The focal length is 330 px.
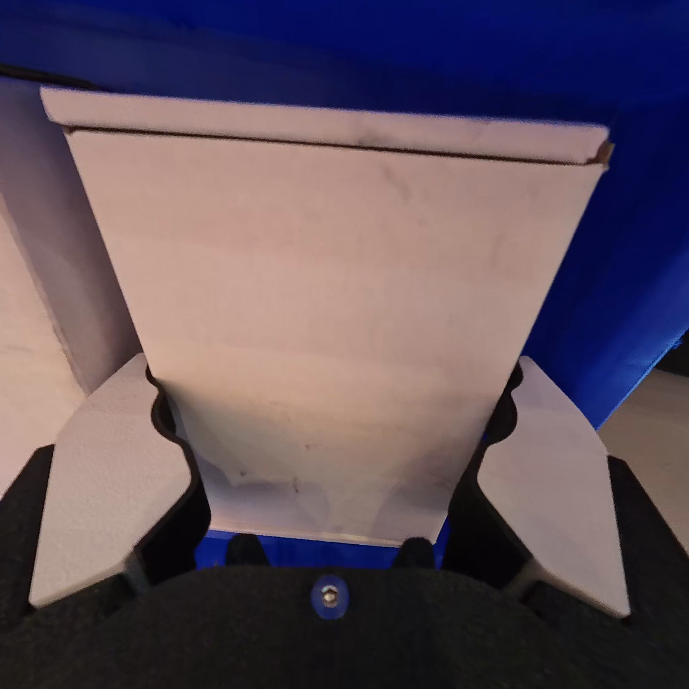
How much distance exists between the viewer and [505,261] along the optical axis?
76 millimetres

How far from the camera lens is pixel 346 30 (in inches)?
3.40

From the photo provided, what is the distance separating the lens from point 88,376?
0.104m

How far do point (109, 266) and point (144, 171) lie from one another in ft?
0.180

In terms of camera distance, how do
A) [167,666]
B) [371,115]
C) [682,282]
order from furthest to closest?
[682,282], [371,115], [167,666]

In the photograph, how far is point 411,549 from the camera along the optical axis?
5.7 centimetres

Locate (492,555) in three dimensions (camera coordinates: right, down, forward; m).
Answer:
(0.029, 0.041, 0.063)

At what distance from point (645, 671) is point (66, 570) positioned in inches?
3.49

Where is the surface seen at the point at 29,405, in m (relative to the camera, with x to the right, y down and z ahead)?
(-0.106, 0.021, 0.107)

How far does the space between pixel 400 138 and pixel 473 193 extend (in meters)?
0.018

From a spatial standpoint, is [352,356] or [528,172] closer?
[528,172]

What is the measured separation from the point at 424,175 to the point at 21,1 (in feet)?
0.411

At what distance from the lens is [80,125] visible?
0.213 ft

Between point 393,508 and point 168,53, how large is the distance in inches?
6.69

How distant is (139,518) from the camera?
6.0 cm

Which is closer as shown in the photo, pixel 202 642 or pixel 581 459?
pixel 202 642

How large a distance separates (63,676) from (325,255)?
0.079 meters

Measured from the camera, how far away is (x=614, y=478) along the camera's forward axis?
0.073 m

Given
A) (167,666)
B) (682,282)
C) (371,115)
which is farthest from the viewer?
(682,282)

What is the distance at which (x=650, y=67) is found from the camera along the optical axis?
0.080m

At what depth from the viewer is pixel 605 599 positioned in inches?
2.06

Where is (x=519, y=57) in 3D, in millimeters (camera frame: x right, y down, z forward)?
(42, -68, 85)

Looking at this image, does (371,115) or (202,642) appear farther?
(371,115)
